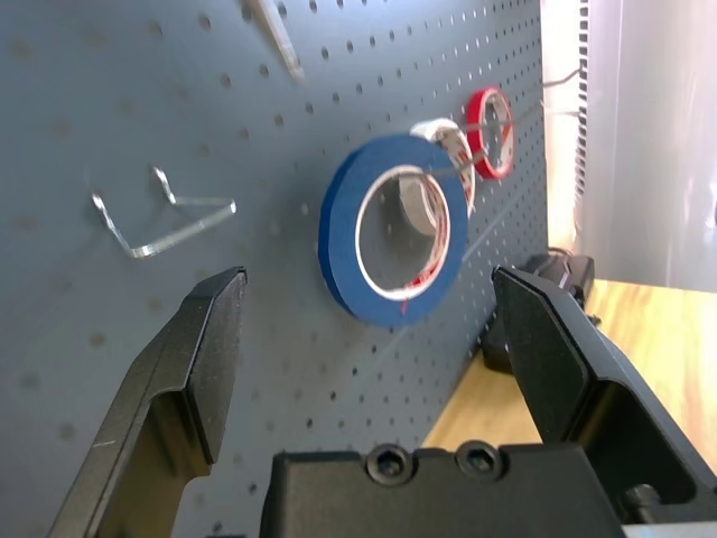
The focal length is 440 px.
depth of the spot at column 552, row 333
a) 9.5 cm
b) 20.4 cm
a
Tell me the distance from the viewpoint to the spot at column 208, row 296.
a) 5.2 cm
b) 10.2 cm
b
How much distance separates the camera from the spot at column 118, row 495?
a) 6.2 cm
b) 4.0 cm
c) 9.5 cm
a
What is the Euclidean distance between the spot at column 603, row 444 and the spot at column 208, row 296?
a) 8.8 cm
b) 5.3 cm
a
I want the depth gap: how far behind the spot at column 388, row 484 is the spot at column 196, row 344?
2.8 cm.
Tell me how far into the scene the spot at column 603, row 444 sits, measured from the camera.
a) 4.5 cm
b) 8.3 cm
b
how far away is the spot at column 191, row 314 from the camera in this shot
a) 5.4 cm
b) 9.6 cm
b
